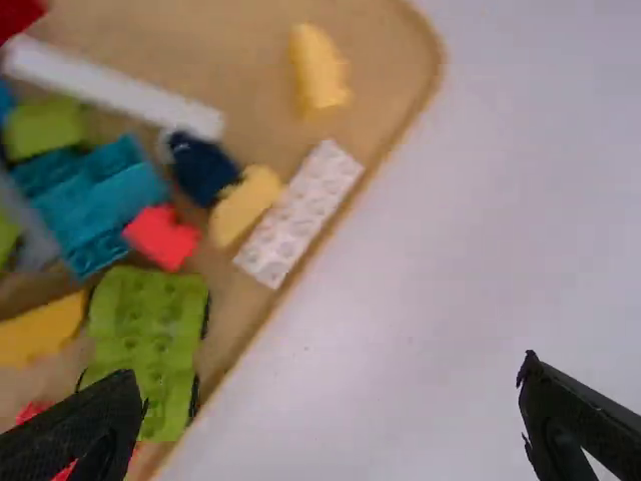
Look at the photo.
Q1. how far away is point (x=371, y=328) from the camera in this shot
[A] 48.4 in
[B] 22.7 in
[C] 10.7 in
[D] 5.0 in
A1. C

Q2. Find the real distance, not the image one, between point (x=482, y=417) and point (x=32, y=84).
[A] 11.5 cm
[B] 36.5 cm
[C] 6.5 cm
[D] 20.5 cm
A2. B

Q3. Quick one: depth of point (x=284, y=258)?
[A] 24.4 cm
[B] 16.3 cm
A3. A

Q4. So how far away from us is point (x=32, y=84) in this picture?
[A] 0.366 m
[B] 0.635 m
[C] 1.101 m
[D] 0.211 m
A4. D

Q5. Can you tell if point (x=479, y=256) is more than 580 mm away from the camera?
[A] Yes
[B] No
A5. B

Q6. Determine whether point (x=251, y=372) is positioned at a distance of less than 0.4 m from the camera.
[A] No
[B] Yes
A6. B

